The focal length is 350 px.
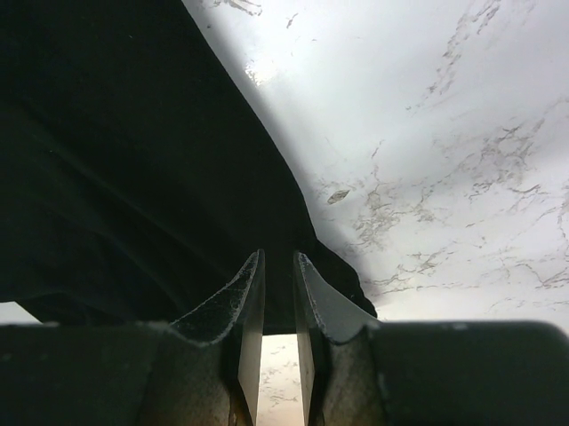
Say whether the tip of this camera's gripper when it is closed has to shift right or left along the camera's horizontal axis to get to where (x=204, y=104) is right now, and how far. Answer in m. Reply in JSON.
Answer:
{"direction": "left", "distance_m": 0.035}

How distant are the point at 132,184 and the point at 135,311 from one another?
0.099 metres

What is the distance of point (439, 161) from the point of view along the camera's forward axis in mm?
172

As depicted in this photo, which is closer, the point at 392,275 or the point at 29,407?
the point at 29,407

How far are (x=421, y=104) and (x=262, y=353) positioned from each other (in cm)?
21.8

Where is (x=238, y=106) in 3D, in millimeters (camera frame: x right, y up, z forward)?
(-21, 50, 163)

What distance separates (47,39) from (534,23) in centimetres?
20.4

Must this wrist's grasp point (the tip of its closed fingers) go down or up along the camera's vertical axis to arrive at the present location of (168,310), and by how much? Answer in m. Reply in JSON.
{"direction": "down", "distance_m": 0.045}

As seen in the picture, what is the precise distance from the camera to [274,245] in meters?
0.204

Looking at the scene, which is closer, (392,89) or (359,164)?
(392,89)

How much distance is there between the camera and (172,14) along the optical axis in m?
0.141

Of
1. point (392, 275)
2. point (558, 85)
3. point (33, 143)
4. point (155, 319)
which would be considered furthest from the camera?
point (155, 319)

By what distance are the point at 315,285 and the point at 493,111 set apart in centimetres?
12.1

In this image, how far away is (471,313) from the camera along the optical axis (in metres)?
0.230

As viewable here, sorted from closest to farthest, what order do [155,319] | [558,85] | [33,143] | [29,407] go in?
[29,407] < [558,85] < [33,143] < [155,319]

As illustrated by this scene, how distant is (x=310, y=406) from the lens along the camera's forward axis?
69mm

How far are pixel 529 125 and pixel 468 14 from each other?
6.0cm

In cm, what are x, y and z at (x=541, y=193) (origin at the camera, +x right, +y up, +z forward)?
(13.3, 1.1, 17.6)

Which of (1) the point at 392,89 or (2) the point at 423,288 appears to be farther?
(2) the point at 423,288

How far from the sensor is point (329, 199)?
7.51 inches

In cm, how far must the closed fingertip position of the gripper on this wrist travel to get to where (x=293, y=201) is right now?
4.9

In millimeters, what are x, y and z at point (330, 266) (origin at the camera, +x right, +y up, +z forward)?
(29, -32, 210)

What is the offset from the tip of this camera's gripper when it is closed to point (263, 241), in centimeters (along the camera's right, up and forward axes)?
(-0.9, 0.4, 5.5)

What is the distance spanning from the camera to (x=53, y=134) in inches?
6.81

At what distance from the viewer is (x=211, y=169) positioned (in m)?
0.181

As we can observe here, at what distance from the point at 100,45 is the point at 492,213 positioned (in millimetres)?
210

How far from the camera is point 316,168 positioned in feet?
0.594
